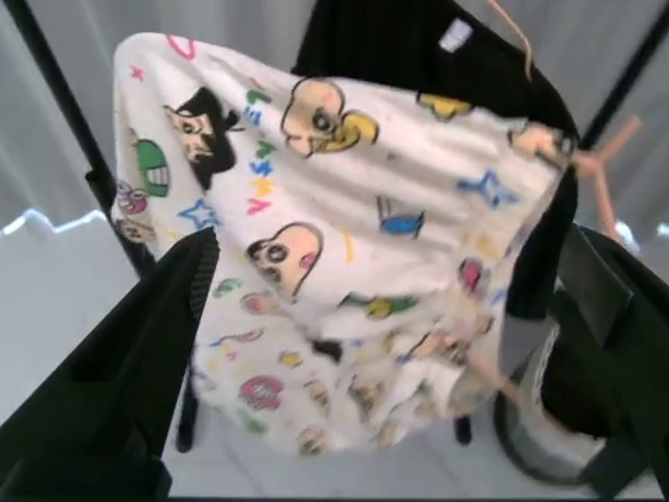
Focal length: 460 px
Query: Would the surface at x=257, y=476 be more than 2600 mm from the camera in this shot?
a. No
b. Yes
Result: a.
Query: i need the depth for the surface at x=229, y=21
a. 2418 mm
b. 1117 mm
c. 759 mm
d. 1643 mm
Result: b.
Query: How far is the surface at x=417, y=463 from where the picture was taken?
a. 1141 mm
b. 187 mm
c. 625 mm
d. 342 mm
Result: a.
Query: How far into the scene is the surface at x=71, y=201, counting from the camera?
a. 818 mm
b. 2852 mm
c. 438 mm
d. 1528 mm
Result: d.
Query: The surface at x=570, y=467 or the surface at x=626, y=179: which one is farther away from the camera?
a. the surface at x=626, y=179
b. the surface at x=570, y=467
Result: a.
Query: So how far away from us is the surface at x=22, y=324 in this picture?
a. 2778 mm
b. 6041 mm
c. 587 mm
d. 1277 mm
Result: d.
